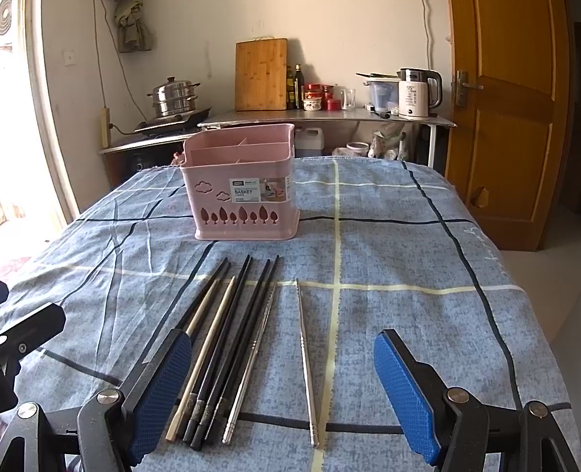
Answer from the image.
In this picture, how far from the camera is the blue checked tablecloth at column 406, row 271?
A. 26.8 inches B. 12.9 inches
B.
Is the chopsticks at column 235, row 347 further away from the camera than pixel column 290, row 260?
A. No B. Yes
A.
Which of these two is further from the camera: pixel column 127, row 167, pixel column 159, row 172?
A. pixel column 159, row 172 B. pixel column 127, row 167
B.
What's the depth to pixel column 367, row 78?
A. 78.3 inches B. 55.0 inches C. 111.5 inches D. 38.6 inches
B.
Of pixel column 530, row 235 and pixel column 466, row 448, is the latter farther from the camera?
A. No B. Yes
A.
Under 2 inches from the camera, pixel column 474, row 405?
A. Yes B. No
B.
